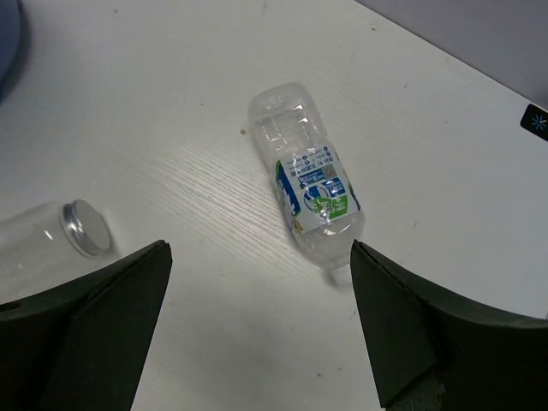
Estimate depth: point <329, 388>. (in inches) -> about 13.2 inches
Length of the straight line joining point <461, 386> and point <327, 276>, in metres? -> about 0.290 metres
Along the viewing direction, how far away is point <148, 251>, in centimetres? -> about 12.6 centimetres
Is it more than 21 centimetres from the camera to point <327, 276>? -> yep
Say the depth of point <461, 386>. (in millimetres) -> about 64 millimetres
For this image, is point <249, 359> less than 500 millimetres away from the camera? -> yep
